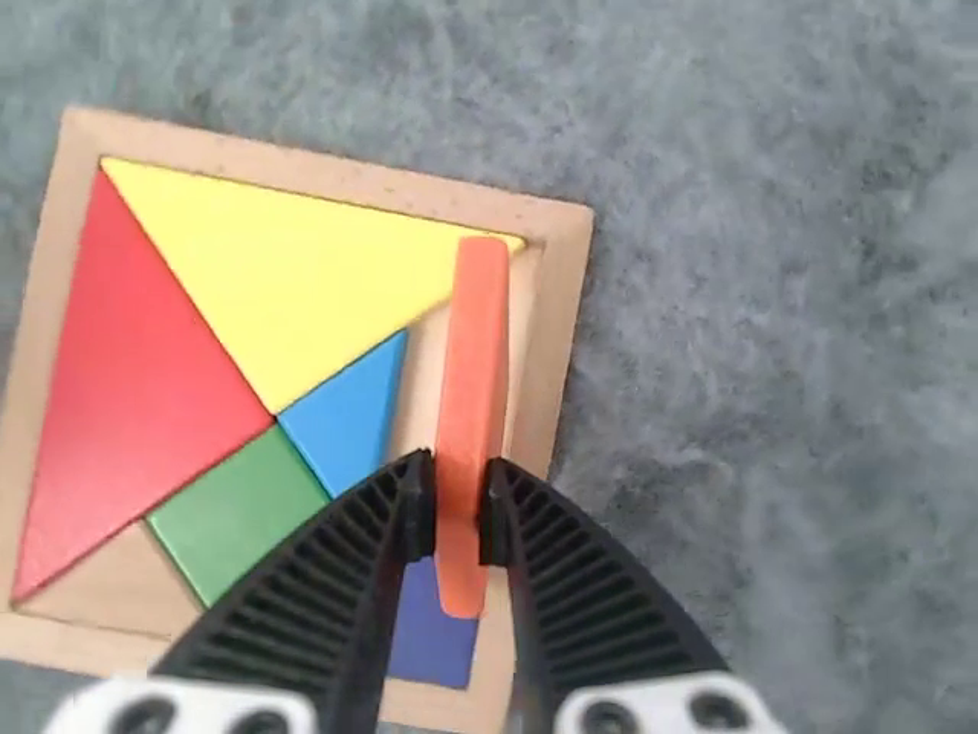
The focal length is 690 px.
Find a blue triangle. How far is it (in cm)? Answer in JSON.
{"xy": [355, 413], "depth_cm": 15.4}
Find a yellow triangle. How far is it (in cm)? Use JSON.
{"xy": [306, 268], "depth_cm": 15.4}
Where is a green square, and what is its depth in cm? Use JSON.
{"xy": [237, 513], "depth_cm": 15.0}
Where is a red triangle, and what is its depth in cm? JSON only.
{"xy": [115, 398], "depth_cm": 15.1}
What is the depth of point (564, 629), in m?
0.088
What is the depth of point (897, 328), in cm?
16.8
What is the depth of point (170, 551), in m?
0.150
